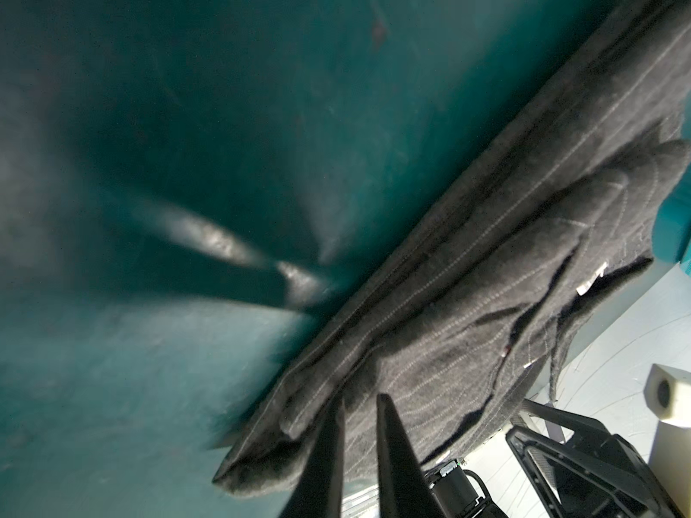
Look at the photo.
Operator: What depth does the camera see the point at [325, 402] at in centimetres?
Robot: 10.9 centimetres
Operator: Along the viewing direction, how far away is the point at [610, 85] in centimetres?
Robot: 6.7 centimetres
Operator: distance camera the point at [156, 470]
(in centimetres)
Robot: 11.9 centimetres
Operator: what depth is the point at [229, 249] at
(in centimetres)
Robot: 7.5 centimetres
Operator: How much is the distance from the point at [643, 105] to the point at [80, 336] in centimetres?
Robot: 15.1 centimetres
